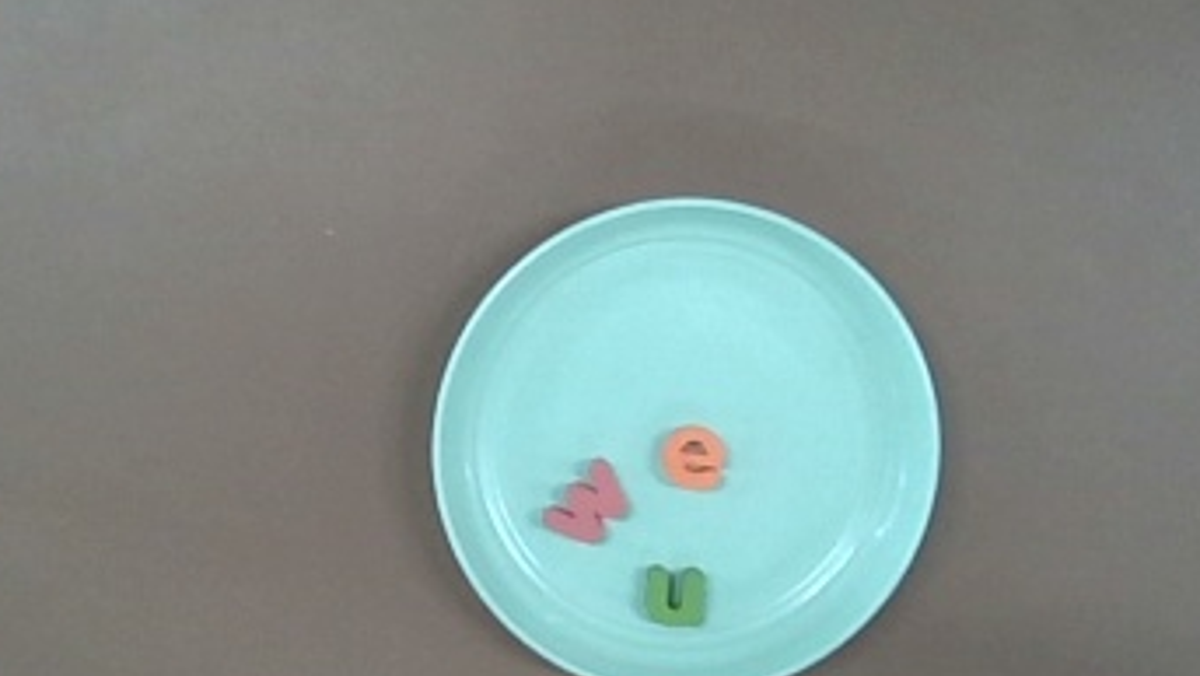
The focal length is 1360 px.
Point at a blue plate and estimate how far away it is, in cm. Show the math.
Pixel: (666, 313)
Endpoints: (435, 448), (939, 448)
Size in pixels = 939 − 435 = 504 px
Actual size ≈ 19.7 cm
Distance = focal length × actual size / size in pixels = 1360 × 19.7 / 504 = 53.2 cm
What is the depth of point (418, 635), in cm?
57.4
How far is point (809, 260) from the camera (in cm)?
52.7
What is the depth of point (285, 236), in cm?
55.5
